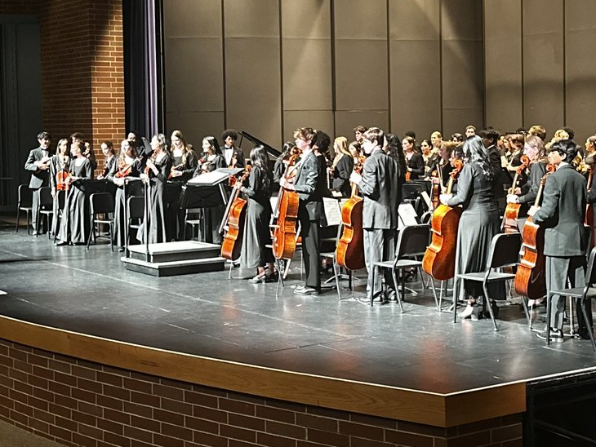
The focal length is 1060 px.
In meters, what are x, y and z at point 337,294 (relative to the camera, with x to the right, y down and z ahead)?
(0.35, 0.62, 9.38)

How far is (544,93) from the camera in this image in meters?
17.4

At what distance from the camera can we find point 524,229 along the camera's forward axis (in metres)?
7.69

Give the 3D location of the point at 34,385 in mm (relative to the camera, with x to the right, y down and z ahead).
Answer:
(-1868, 1148, 7747)

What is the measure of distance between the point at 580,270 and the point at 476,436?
8.30ft

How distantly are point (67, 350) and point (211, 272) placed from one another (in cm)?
366

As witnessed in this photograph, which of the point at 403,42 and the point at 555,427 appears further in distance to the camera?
the point at 403,42

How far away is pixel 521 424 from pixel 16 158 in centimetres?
1323

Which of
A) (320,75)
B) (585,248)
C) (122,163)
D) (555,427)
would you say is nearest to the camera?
(555,427)

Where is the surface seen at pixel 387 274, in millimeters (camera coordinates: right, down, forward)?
(776, 442, 9218)

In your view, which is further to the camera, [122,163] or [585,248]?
[122,163]

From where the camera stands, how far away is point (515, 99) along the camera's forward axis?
18105 millimetres

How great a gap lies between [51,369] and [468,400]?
330cm

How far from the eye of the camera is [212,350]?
6867 mm

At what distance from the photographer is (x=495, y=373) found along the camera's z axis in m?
6.10

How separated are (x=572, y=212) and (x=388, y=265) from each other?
1.77 meters

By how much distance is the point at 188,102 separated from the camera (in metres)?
17.0

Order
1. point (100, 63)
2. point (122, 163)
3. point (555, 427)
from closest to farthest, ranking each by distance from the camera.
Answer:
point (555, 427) → point (122, 163) → point (100, 63)

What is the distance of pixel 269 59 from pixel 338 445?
487 inches

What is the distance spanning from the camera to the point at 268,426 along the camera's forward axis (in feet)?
20.1

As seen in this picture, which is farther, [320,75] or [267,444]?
[320,75]

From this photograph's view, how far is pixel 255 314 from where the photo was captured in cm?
834

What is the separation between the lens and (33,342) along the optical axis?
762 centimetres
